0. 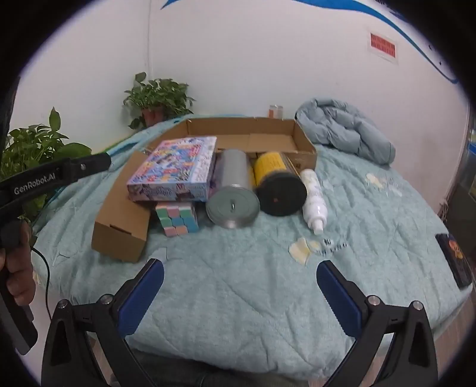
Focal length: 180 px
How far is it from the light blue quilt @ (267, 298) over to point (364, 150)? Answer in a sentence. The distance is about 573 mm.
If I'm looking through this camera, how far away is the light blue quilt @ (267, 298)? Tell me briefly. 184 mm or so.
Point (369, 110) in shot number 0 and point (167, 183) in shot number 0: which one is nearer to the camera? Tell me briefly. Point (167, 183) in shot number 0, it seems.
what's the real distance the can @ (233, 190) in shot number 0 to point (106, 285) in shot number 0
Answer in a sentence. The distance is about 221 mm.
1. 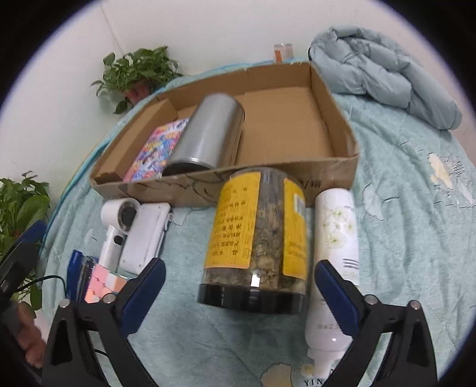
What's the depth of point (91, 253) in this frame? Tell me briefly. Estimated at 238 mm.
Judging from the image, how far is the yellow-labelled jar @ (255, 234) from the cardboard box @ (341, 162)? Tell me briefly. Roughly 90 mm in a straight line.
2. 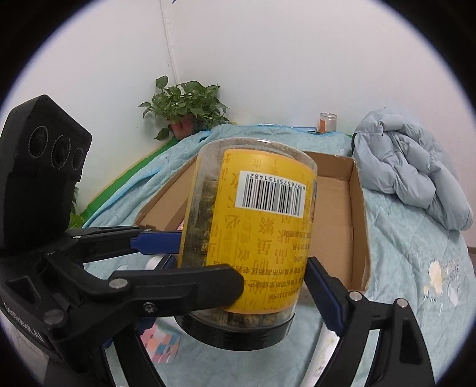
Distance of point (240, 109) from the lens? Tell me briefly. About 847 mm.
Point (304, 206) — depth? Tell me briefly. 88 mm from the camera.
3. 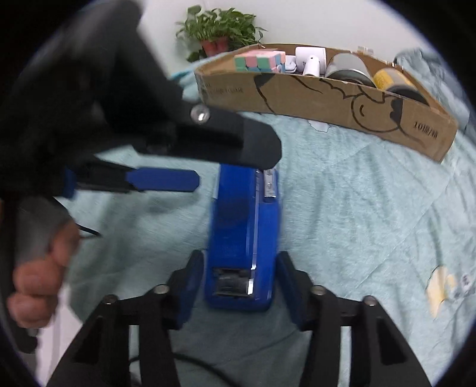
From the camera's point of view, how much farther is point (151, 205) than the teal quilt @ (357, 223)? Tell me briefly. Roughly 48 mm farther from the camera.
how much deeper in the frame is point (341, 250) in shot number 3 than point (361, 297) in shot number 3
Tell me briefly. Just about 24 mm.
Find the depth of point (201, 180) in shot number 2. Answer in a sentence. It's 92 mm away.
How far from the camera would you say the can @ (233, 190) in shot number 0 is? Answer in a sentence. That's 232 mm.
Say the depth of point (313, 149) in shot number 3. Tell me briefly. About 175 mm from the camera.
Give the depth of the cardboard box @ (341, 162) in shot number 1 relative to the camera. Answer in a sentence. It's roughly 127 mm from the lens.
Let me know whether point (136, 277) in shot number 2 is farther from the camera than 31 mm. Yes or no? yes
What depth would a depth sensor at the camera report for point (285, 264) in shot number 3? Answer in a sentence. The camera is 93 mm from point (285, 264) in shot number 3.
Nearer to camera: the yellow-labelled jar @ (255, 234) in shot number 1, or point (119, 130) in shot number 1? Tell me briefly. Going with the yellow-labelled jar @ (255, 234) in shot number 1.
